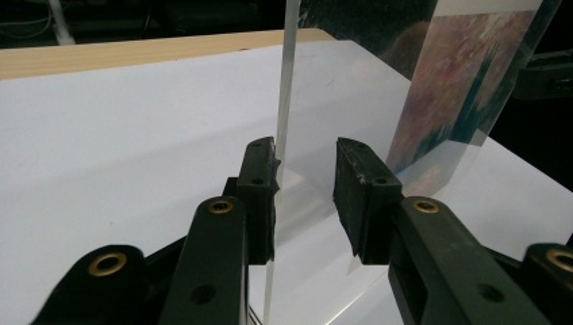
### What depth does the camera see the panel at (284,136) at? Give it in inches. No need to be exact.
4 in.

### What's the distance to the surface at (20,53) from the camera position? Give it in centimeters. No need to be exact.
38 cm.

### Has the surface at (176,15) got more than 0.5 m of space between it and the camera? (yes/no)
Yes.

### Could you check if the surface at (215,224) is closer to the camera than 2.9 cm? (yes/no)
No.

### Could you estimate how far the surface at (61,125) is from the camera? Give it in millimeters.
296 mm.

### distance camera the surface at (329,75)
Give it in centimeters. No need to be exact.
9 cm.

